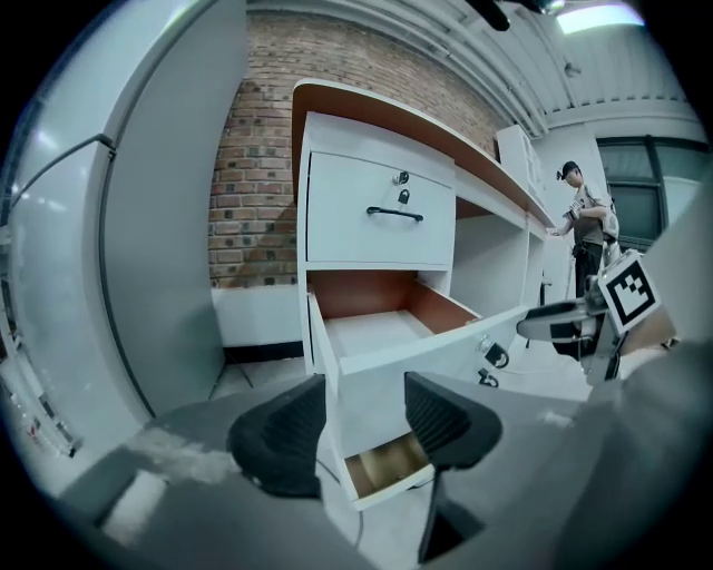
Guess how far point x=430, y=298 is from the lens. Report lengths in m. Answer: It's 0.388 metres away.
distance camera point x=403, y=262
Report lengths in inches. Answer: Close to 12.0 inches.
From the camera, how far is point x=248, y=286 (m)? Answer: It's roughly 0.668 metres from the lens.
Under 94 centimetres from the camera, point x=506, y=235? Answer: yes
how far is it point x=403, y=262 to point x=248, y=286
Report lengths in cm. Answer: About 68.1 centimetres.
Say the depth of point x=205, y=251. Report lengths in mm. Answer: About 531 millimetres.
